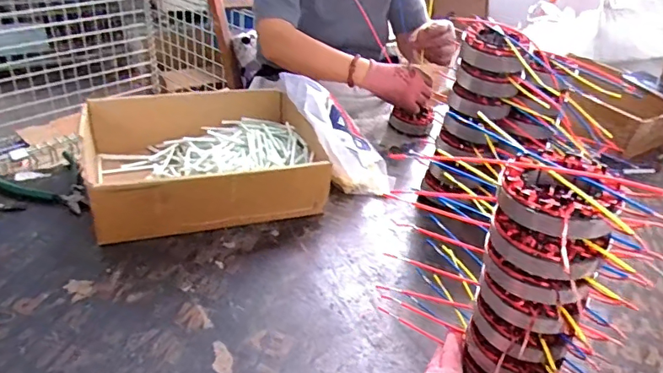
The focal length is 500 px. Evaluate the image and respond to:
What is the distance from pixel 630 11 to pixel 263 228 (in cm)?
108.7

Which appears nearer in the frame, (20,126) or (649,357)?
(649,357)

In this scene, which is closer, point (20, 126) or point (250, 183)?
point (250, 183)

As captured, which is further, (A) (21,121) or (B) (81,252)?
(A) (21,121)

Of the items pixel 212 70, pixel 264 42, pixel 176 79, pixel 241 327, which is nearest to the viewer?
pixel 241 327

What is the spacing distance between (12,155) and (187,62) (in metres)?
0.820

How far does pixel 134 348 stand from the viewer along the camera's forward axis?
52.3cm

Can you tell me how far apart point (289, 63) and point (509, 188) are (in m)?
0.828

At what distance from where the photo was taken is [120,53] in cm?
203.1

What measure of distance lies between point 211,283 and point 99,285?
0.424 feet

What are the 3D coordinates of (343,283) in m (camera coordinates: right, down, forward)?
(0.016, 0.123, 0.639)

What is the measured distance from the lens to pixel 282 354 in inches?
21.16

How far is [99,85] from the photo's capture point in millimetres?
2024

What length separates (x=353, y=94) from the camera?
1.228 metres

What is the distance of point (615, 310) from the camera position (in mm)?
640

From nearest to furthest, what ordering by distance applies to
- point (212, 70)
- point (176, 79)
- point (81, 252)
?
point (81, 252), point (212, 70), point (176, 79)

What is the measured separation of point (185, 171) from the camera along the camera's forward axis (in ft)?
2.443

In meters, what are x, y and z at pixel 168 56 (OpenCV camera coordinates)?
(-0.633, -0.503, 1.950)

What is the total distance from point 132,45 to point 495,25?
1798 millimetres

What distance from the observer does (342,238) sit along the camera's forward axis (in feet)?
2.313

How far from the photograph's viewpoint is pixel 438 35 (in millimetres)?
906

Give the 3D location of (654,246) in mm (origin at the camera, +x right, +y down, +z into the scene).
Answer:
(492, 92, 765)

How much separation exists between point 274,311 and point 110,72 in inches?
69.67
